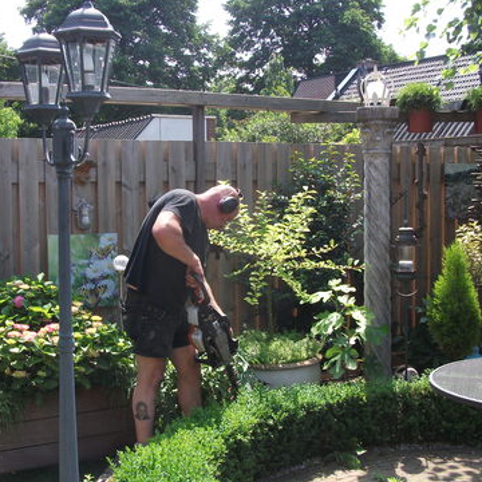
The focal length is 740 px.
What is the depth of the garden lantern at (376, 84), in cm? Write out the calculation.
Edge pixels: (374, 66), (374, 107)
Real size ≈ 33.2 cm
Apparent size = 107 - 66 = 41 px
Distance from the camera = focal length · real size / apparent size = 740 · 33.2 / 41 = 599.2 cm
